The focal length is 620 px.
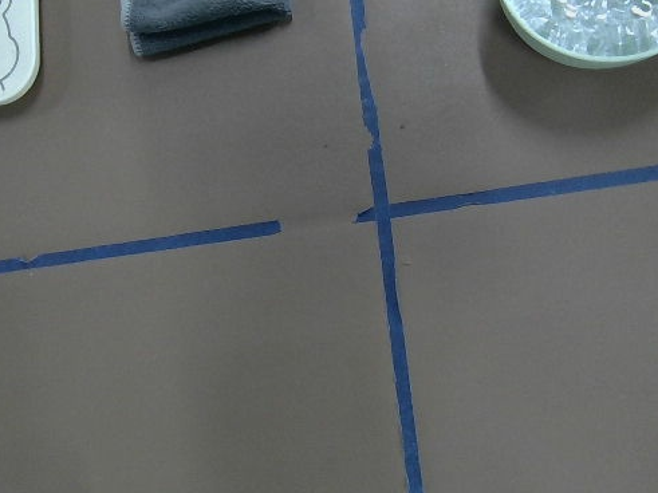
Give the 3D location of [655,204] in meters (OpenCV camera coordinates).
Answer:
(0.212, -0.027, 0.402)

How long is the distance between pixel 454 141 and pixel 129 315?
10.27 inches

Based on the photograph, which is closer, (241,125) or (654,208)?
(654,208)

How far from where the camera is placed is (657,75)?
410 millimetres

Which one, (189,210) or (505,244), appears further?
(189,210)

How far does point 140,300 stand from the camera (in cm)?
44.6

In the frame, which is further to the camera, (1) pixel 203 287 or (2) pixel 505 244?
(1) pixel 203 287

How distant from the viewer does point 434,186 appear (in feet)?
1.39

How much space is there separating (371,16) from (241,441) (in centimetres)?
31.1

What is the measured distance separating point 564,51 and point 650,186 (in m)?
0.11

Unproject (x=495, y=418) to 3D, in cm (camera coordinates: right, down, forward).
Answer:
(10.8, 11.3, 40.3)

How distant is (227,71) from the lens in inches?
17.83

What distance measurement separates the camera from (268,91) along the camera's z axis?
0.45m

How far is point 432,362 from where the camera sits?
1.354 ft

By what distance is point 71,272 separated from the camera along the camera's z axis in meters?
0.46

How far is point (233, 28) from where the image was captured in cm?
44.8

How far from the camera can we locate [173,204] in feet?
1.47

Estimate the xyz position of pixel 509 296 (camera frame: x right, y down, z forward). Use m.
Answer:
(0.120, 0.033, 0.410)

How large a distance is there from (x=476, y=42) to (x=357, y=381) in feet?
0.81

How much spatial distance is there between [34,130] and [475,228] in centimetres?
33.4

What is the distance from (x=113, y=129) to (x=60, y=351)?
168 millimetres
